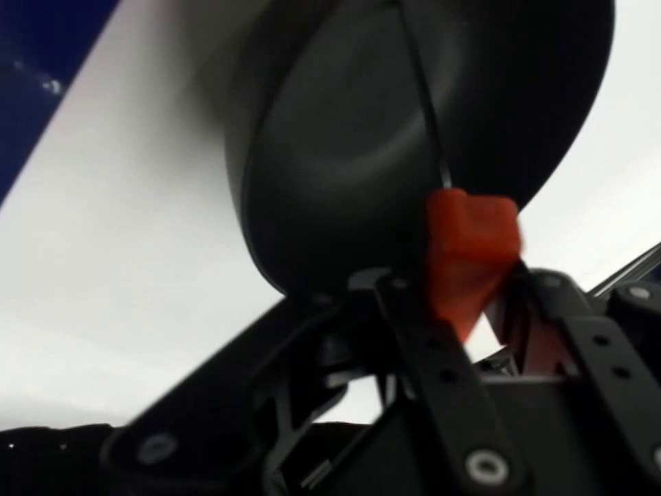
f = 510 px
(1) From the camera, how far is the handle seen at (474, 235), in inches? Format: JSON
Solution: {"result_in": 4.8}
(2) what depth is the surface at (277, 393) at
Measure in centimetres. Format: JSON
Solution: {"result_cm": 10.1}
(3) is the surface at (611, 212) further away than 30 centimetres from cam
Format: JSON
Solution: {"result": true}
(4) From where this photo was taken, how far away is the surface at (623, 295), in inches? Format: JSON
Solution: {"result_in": 4.5}
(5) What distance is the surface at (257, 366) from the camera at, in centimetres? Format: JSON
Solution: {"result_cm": 9.6}
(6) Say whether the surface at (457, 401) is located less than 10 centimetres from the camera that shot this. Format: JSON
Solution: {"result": true}
